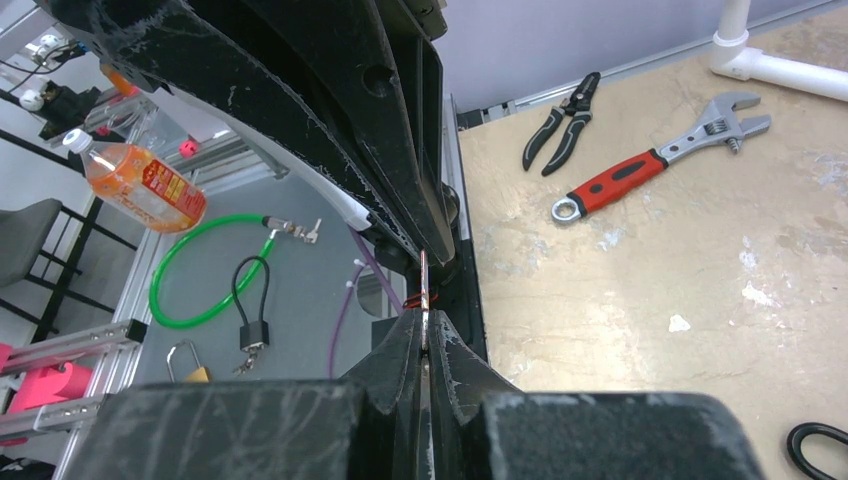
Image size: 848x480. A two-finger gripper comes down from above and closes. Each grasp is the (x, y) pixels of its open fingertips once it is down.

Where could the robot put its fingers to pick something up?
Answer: [[657, 138], [668, 184]]

